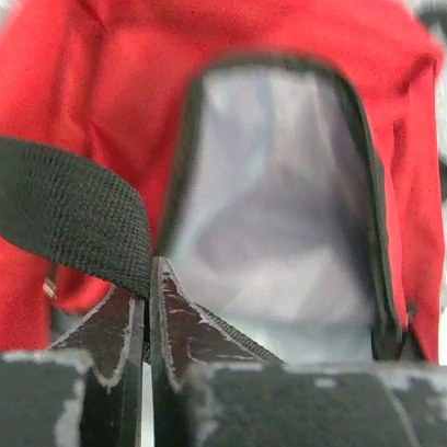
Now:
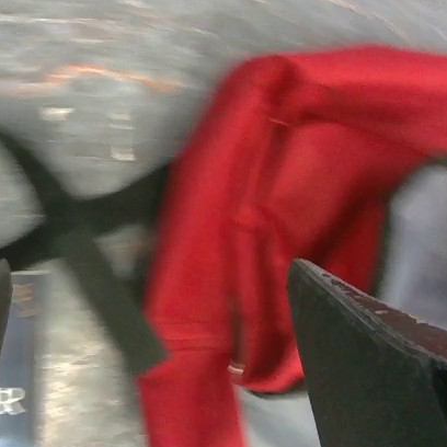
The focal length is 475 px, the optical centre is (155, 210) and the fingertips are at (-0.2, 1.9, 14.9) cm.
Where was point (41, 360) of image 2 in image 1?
out of view
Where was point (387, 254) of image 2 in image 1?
[194, 143]
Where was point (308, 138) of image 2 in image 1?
[127, 46]
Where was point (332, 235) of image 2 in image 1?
[156, 150]
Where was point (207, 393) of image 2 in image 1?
[20, 318]
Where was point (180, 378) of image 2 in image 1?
out of view
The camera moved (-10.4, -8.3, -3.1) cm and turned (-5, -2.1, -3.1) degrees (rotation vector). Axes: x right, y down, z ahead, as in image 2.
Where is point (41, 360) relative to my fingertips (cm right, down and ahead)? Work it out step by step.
In image 1: out of view, so can't triangulate
Estimated depth: about 28.2 cm
Right of the camera = (x - centre x) * depth / focal length = (41 - 155) * 28.2 / 475 = -6.8 cm
Down from the camera = (y - centre y) * depth / focal length = (360 - 210) * 28.2 / 475 = 8.9 cm
From the fingertips = (right, down, depth) - fingertips = (-6.8, 8.9, 28.2) - (-0.2, 1.9, 14.9) = (-6.6, 7.0, 13.3) cm
Would closing now pinch that exact spot? no
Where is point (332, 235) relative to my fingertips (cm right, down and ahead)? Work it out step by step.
In image 1: (156, 150)
Lens distortion: small
With the camera's turn undone = (156, 150) rotated by (5, 2.1, 3.1) degrees = (178, 108)
Disparity in x = 178 - 332 = -154 px
Pixels from centre = 178 - 155 = 23 px
Depth = (focal length * move right - pixels from centre * move ahead) / disparity = (475 * (-10.4) - 23 * (-3.1)) / (-154) = (-4940 - (-71.3)) / (-154) = -4868.7 / (-154) = 31.6 cm
Right of the camera = (x - centre x) * depth / focal length = (332 - 155) * 31.6 / 475 = 11.8 cm
Down from the camera = (y - centre y) * depth / focal length = (235 - 210) * 31.6 / 475 = 1.7 cm
From the fingertips = (right, down, depth) - fingertips = (11.8, 1.7, 31.6) - (-0.2, 1.9, 14.9) = (12.0, -0.2, 16.7) cm
Would closing now pinch that exact spot? no
